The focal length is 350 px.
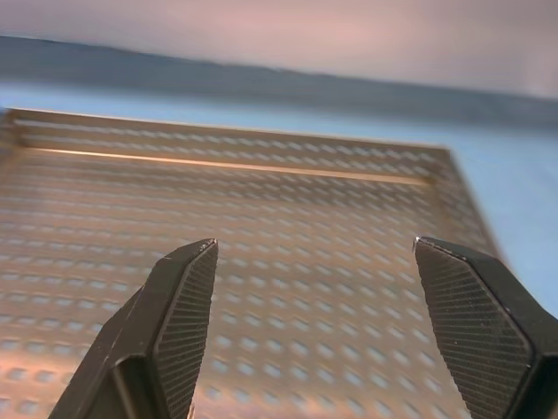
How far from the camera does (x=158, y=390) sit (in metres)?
0.060

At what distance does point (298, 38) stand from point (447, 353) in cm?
45.0

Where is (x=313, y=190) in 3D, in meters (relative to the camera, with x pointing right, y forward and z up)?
(0.031, 0.324, 0.017)

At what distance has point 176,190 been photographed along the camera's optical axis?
316mm

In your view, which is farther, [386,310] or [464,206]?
[464,206]

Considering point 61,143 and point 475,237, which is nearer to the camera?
point 475,237

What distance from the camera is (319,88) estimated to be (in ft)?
1.553

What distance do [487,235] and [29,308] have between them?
317mm

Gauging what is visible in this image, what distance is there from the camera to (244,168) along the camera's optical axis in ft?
1.117

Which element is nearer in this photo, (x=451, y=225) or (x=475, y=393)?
(x=475, y=393)

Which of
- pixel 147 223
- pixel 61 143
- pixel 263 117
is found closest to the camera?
pixel 147 223

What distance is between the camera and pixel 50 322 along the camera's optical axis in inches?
8.45

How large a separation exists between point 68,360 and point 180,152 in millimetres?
199

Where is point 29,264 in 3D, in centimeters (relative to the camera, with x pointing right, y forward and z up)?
(-17.9, 24.7, -3.9)

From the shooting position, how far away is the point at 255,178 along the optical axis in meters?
0.332

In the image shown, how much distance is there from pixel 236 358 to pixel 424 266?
0.144 m

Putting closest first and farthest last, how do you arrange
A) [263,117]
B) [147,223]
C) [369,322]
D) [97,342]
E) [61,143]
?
1. [97,342]
2. [369,322]
3. [147,223]
4. [61,143]
5. [263,117]

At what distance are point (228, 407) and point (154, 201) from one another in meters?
0.183

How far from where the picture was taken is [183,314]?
0.233ft

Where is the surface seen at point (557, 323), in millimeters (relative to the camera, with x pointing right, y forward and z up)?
(50, 63, -21)

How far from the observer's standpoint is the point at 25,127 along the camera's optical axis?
12.80 inches

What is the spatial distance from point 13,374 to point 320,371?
0.563 ft

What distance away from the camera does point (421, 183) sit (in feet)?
1.105
